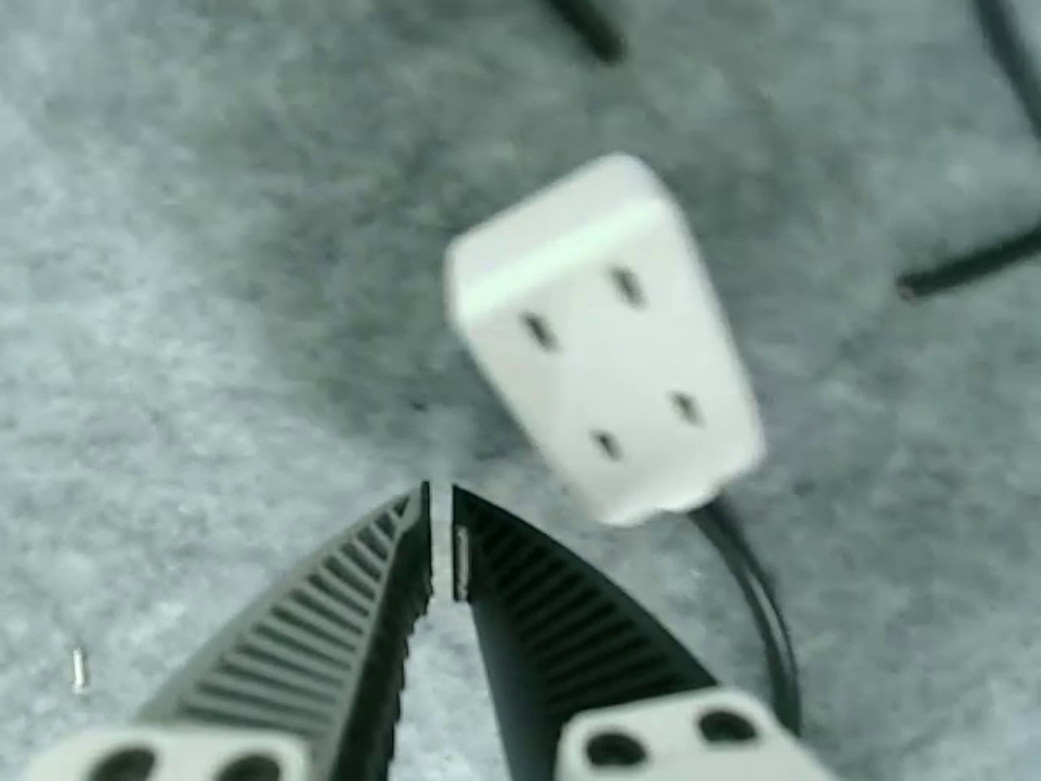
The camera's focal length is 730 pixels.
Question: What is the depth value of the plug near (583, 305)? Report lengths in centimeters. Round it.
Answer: 9 cm

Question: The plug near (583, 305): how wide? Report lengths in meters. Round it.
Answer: 0.03 m

